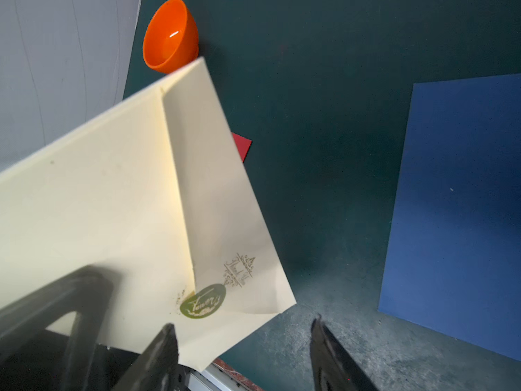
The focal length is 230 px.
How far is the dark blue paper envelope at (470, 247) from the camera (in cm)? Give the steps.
Real span ~ 21.9 cm
Endpoints: (467, 341), (477, 78)
Span in pixels = sqrt((477 - 467)**2 + (341 - 78)**2) = 263 px
Distance = focal length * real span / span in pixels = 230 * 21.9 / 263 = 19.2 cm
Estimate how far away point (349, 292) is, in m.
0.25
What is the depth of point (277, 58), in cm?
33.5
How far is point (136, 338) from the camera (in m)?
0.14
